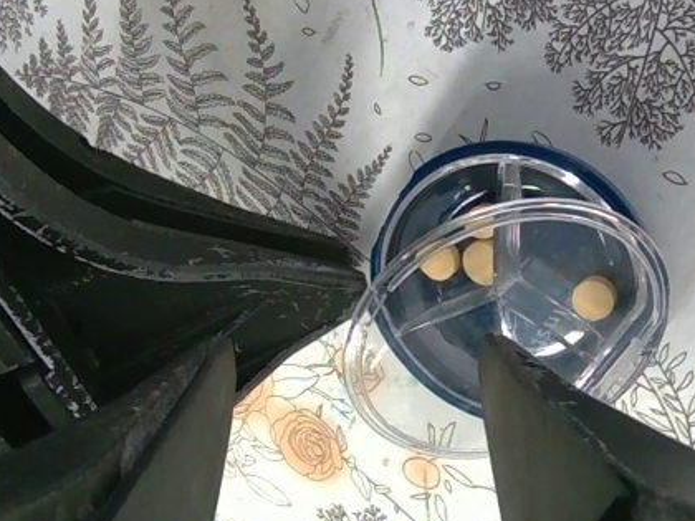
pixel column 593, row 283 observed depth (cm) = 17.2
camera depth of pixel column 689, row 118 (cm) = 16.5
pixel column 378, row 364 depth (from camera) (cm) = 22.5
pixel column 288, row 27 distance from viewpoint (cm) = 21.1
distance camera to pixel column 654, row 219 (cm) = 17.4
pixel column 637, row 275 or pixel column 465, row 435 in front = pixel column 637, row 275
